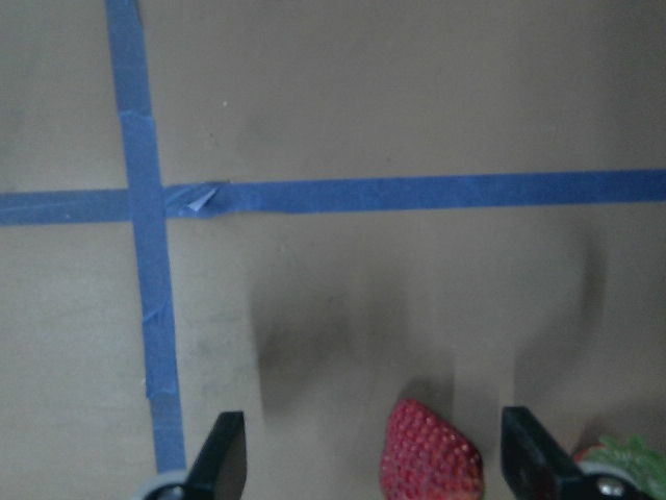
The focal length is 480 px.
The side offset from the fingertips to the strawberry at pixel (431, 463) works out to 16 mm right.
